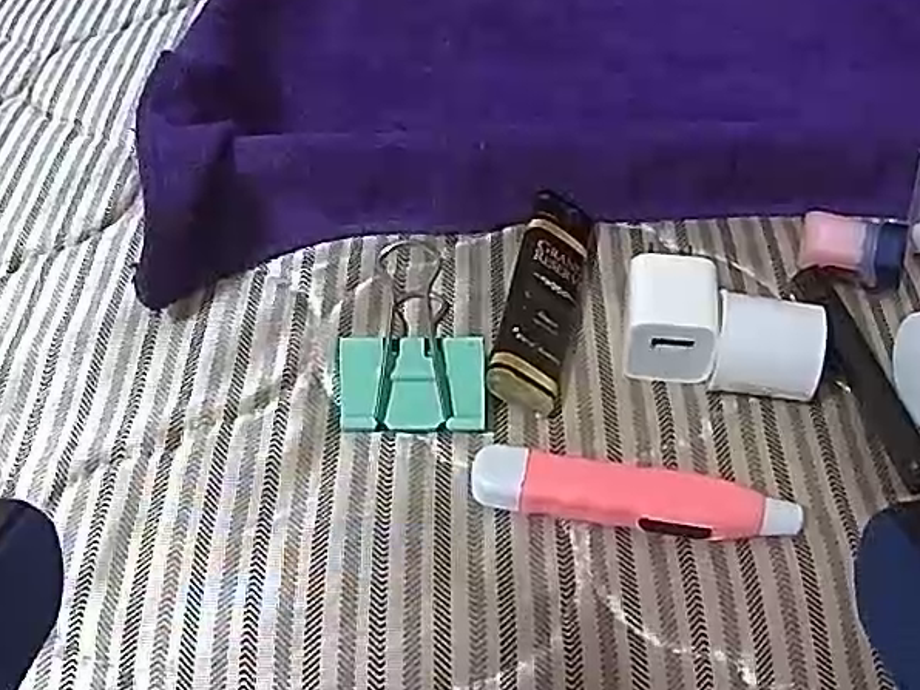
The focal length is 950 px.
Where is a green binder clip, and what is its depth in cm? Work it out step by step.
Pixel: (412, 378)
Edge pixels: (341, 337), (477, 337)
Size in pixels = 477 − 341 = 136 px
Actual size ≈ 3.8 cm
Depth = focal length × actual size / size in pixels = 950 × 3.8 / 136 = 26.5 cm
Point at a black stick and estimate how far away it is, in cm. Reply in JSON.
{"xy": [876, 391], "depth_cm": 25.0}
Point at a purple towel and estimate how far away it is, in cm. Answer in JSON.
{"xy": [567, 28], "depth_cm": 39.9}
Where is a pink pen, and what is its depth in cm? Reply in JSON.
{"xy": [630, 491], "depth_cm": 23.7}
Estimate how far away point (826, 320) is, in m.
0.269
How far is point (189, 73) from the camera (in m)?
0.314
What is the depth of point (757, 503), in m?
0.232
